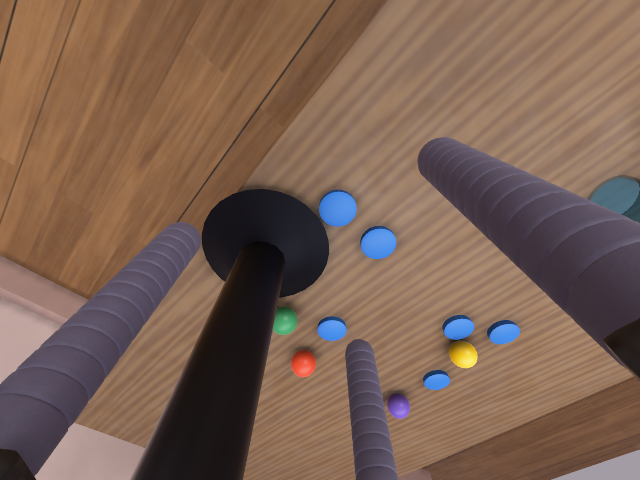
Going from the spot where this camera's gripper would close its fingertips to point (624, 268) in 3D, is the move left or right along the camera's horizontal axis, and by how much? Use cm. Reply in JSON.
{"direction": "right", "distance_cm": 3.7}

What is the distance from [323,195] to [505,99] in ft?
0.672

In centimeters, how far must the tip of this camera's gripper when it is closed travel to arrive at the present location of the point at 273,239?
18.6

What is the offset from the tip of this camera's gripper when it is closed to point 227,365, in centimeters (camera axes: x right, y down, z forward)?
(-6.2, 7.3, 4.0)

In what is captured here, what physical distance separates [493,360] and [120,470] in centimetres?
144.9

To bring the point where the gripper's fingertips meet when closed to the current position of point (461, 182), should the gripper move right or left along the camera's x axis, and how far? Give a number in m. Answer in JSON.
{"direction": "right", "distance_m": 0.036}

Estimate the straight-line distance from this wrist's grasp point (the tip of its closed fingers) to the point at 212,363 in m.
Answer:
0.108

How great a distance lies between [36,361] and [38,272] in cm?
177.4

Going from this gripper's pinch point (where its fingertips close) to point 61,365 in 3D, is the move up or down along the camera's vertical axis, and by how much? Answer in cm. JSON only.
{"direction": "down", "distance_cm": 2.1}

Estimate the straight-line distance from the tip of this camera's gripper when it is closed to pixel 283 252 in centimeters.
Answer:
18.9

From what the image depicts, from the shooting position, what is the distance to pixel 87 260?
4.191 feet

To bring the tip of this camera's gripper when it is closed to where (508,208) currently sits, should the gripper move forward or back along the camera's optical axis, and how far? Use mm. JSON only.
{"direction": "back", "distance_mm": 83}

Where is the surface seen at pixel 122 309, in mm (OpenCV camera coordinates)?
(-57, 20, 81)

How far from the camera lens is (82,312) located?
0.076 meters

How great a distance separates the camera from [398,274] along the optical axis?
38.2 centimetres

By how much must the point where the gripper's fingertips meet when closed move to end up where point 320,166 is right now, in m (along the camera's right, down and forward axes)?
(-0.002, -0.089, 0.169)

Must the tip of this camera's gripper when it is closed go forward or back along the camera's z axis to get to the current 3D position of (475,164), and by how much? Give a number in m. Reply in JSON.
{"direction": "back", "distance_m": 0.065}

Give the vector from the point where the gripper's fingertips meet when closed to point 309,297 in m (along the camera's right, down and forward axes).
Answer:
(-0.017, 0.075, 0.262)

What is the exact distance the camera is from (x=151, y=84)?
3.050ft

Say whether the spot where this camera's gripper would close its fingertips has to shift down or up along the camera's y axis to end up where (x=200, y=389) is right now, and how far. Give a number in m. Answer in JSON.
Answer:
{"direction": "down", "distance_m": 0.080}
